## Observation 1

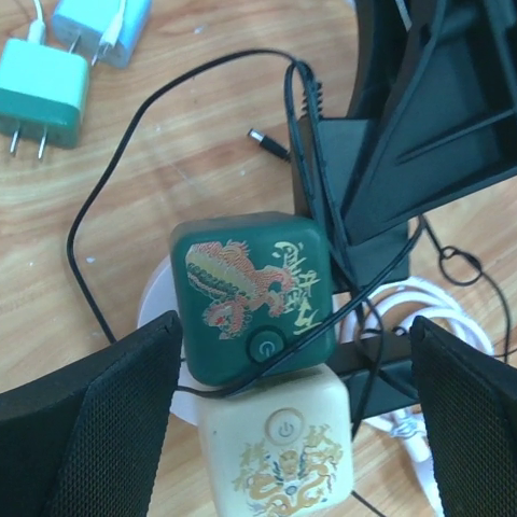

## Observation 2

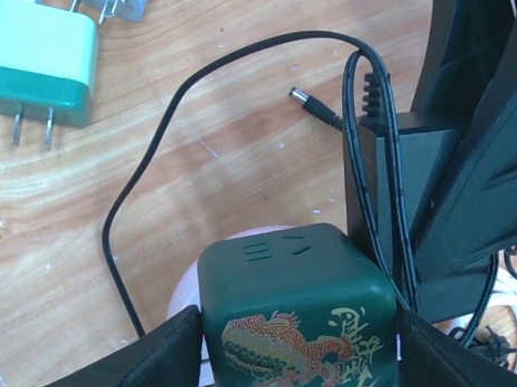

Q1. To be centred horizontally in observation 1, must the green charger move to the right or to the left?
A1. Right.

